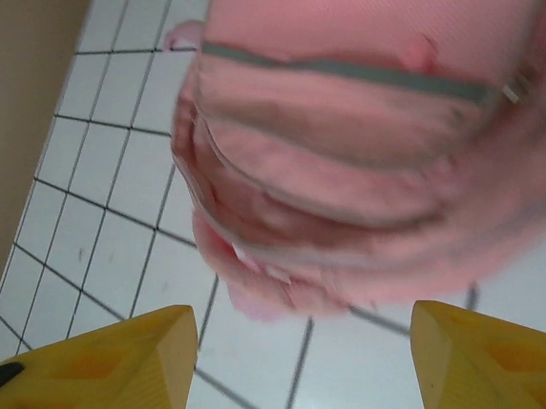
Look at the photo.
- Suppose a robot must pull the grey strip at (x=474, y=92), not push it, so it lines up with the image centre. Which side of the grey strip should the gripper hold, left or right?
= left
- Should someone behind the camera, looking the same way, grab the bag at (x=387, y=115) with their right or left hand if they want to reach across their body?
= left
- When packing items in order from the camera's right side to its left side, would the gripper be packed after the grey strip?
= yes
